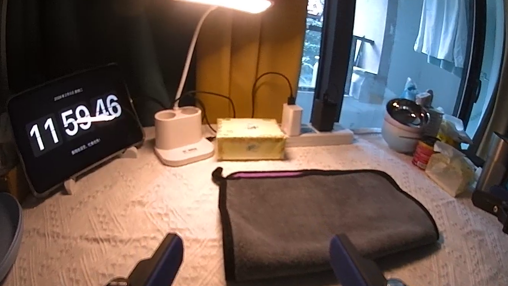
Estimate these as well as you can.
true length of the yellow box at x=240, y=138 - 119 millimeters
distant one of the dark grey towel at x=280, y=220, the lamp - The lamp
